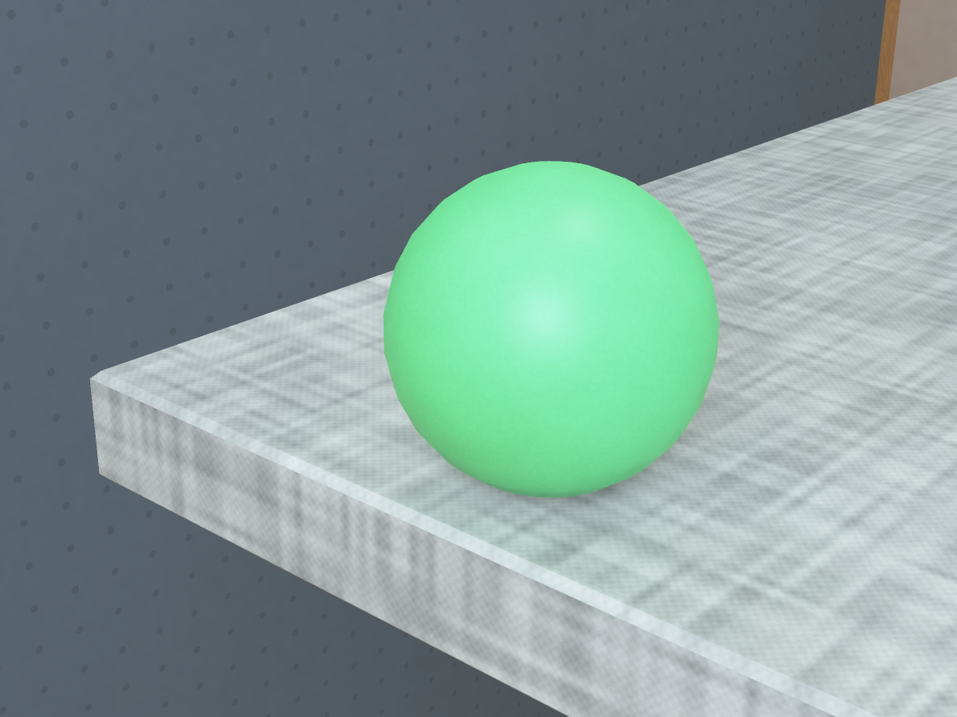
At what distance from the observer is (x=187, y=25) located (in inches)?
27.10

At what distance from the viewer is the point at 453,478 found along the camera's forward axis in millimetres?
305

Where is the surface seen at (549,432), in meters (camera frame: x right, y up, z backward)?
(0.013, -0.013, -0.266)

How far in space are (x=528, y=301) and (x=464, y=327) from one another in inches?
0.51

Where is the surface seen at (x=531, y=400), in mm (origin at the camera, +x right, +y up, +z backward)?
(10, -8, -262)

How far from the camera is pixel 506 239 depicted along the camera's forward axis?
0.265 meters

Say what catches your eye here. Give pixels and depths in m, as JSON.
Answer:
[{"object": "ball", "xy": [551, 329], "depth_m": 0.259}]

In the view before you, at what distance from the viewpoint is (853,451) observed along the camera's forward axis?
0.319 meters

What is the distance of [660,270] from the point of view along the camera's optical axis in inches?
10.52

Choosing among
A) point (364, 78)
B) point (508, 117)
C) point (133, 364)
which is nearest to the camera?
point (133, 364)

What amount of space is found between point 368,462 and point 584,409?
66 millimetres

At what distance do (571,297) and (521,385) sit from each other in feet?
0.060

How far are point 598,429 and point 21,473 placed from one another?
481 mm

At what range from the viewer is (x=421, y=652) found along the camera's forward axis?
0.962 m

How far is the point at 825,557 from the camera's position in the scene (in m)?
0.277

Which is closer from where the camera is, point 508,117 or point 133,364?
point 133,364

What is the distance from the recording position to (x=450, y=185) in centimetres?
86.1

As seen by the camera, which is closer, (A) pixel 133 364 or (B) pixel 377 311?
(A) pixel 133 364
